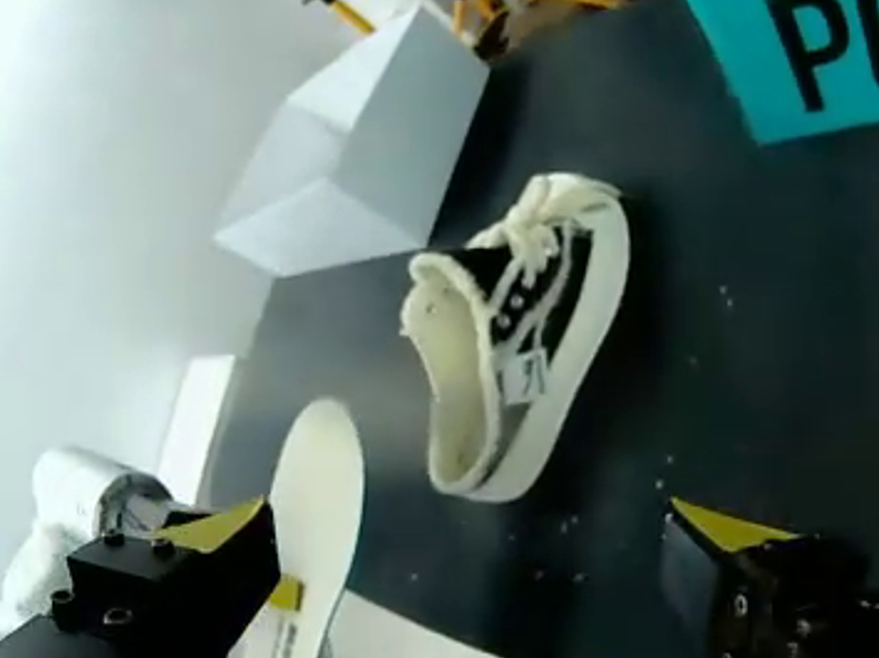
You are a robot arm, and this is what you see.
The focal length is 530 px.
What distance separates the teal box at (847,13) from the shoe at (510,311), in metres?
0.291 m
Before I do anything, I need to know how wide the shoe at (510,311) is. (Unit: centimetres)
13.6 cm
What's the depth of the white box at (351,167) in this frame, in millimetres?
508 mm
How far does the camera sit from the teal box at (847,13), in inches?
8.2 in
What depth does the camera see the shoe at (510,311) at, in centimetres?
33.1 cm
